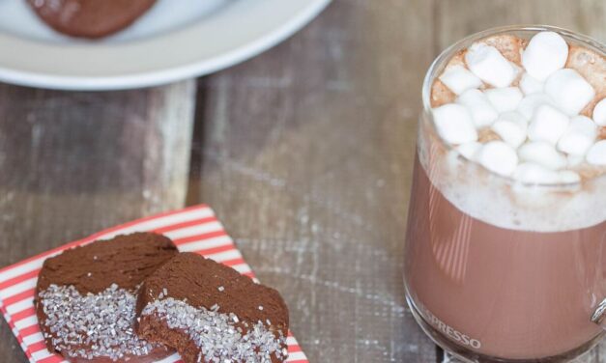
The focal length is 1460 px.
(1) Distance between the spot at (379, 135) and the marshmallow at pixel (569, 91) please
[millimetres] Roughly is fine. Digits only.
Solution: 145
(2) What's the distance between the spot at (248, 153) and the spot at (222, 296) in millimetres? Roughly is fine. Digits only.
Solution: 110
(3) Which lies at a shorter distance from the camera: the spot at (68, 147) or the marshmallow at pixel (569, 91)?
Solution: marshmallow at pixel (569, 91)
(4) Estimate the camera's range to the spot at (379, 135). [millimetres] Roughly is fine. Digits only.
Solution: 579
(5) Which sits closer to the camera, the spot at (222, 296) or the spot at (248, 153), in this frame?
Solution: spot at (222, 296)
